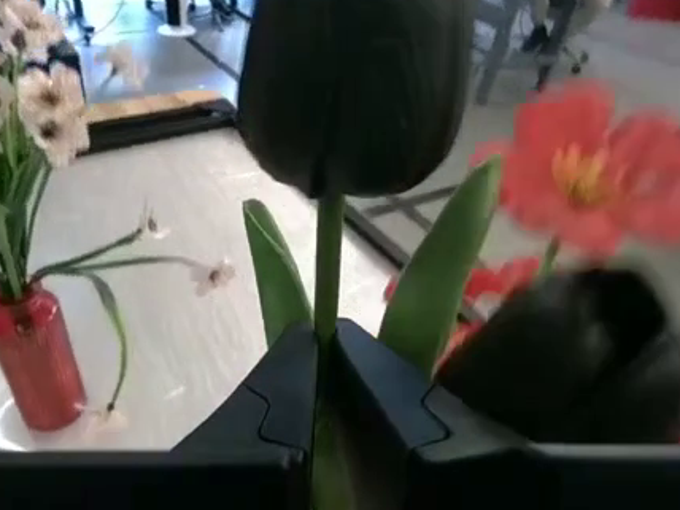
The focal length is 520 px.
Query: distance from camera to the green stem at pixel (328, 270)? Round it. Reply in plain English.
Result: The distance from the camera to the green stem at pixel (328, 270) is 10 cm.
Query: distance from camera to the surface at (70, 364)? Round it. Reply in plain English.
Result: The distance from the camera to the surface at (70, 364) is 38 cm.
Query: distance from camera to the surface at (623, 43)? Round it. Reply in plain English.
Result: The distance from the camera to the surface at (623, 43) is 391 cm.
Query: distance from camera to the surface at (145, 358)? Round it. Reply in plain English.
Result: The distance from the camera to the surface at (145, 358) is 48 cm.
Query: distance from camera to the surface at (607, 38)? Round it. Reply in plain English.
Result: The distance from the camera to the surface at (607, 38) is 396 cm.
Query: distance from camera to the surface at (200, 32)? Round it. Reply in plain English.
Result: The distance from the camera to the surface at (200, 32) is 354 cm.
